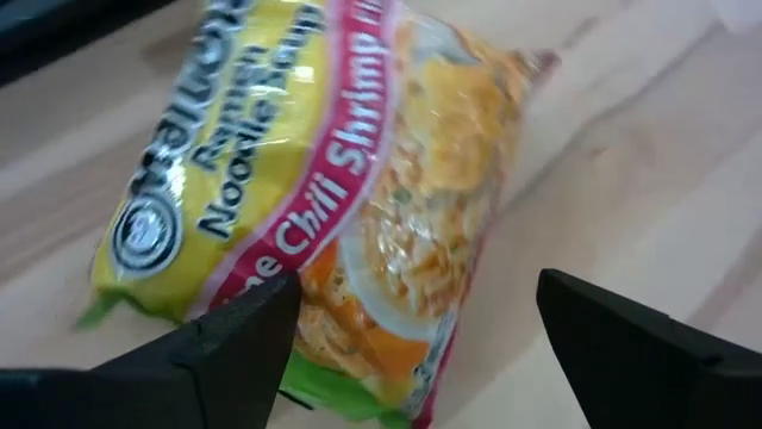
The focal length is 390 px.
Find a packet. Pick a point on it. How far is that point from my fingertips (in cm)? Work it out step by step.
Where the fingertips would meet: pixel (420, 285), depth ≈ 11.0 cm
Packet: pixel (324, 168), depth ≈ 9.7 cm
Ahead = object depth - fingertip depth = 9.7 - 11.0 = -1.3 cm
Right of the fingertips ≈ -2.5 cm
Down from the fingertips ≈ -3.1 cm
Straight-line distance = √(ahead² + right² + down²) = √((-1.3)² + (-2.5)² + (-3.1)²) = 4.2 cm
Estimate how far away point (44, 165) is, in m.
0.12
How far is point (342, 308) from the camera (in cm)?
9.7
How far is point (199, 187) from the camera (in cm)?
9.6
